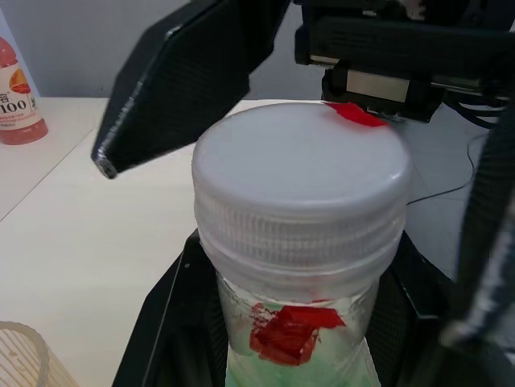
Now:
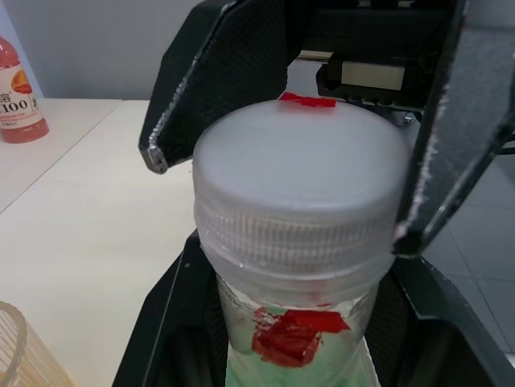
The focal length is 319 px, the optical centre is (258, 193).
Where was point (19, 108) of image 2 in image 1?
[18, 108]
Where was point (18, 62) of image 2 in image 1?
[16, 61]
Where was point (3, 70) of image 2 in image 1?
[1, 69]
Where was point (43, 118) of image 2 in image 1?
[42, 119]
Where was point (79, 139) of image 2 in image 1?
[80, 140]
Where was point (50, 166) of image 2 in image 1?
[51, 168]
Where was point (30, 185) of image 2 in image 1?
[31, 188]
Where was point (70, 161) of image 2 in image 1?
[72, 163]
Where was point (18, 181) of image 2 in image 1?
[18, 184]
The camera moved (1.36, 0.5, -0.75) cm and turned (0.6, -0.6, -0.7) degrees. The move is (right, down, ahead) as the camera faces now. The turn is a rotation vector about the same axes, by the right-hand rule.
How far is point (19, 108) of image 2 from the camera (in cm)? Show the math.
In image 1: (18, 108)
Lens distortion: small
Without the rotation = (18, 108) rotated by (-0.6, 0.6, 0.7) degrees = (25, 109)
Shift in x = 25 − 19 = 6 px, too small to triangulate
Depth by eye ≈ 44.1 cm
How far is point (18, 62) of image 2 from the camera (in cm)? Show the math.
In image 1: (16, 61)
Lens distortion: small
Without the rotation = (16, 61) rotated by (-0.6, 0.6, 0.7) degrees = (24, 63)
Shift in x = 24 − 18 = 6 px, too small to triangulate
Depth by eye ≈ 43.8 cm
